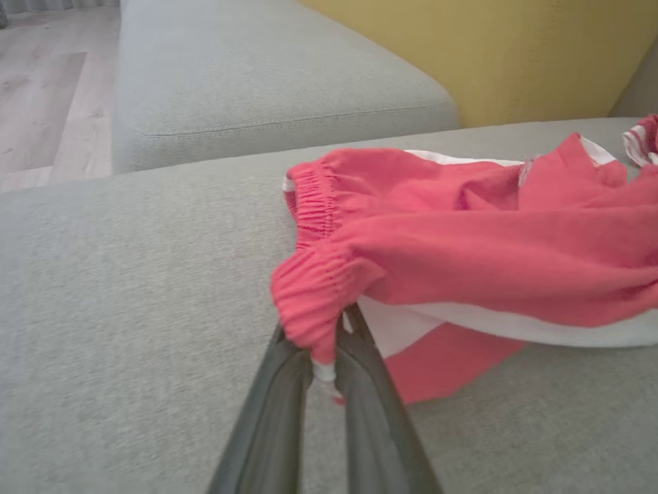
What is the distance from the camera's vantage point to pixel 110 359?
0.155 m

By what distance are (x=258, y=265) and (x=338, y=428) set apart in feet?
0.337

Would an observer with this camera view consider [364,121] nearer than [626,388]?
No

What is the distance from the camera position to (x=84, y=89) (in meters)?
1.355

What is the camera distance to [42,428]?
13.1cm

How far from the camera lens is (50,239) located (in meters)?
0.218

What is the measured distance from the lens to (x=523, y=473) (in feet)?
0.434

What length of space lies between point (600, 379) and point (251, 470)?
0.619 feet

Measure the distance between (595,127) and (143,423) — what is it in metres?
0.563

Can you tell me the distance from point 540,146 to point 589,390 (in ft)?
0.916

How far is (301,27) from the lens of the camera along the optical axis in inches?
29.56

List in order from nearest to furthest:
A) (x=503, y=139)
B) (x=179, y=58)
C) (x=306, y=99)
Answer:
(x=503, y=139) → (x=306, y=99) → (x=179, y=58)

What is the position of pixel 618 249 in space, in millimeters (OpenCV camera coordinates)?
(130, 1, 149)

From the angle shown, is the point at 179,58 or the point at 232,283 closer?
the point at 232,283

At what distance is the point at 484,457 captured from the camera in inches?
5.33

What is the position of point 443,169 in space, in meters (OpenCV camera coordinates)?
(0.086, -0.057, 0.255)

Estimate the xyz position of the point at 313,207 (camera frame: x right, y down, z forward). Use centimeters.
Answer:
(-0.8, -1.9, 16.7)

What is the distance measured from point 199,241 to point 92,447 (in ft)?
0.409

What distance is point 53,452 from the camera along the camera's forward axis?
0.125 metres

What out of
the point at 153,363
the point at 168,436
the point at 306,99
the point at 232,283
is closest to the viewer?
the point at 168,436

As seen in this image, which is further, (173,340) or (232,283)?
(232,283)

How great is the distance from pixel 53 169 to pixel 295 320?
117.7 cm

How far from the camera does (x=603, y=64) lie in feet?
1.845
